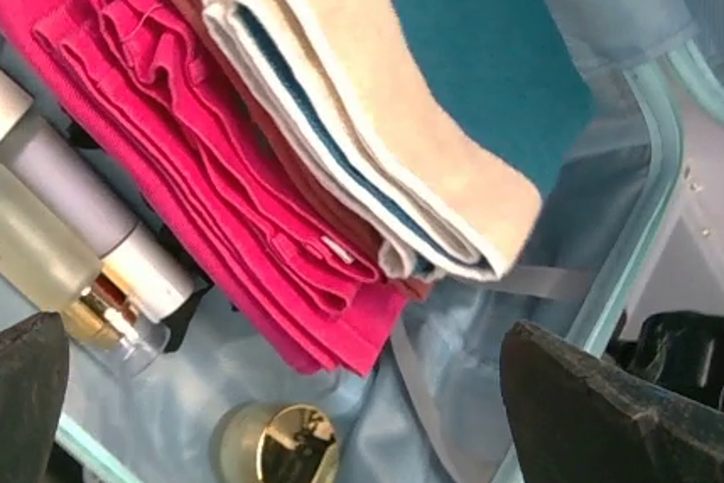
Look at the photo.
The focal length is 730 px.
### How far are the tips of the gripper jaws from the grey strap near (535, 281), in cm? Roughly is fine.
36 cm

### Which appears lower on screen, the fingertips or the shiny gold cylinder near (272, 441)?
the shiny gold cylinder near (272, 441)

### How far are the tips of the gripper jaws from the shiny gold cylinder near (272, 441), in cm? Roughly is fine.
25 cm

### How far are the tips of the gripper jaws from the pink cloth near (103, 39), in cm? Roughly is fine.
20 cm

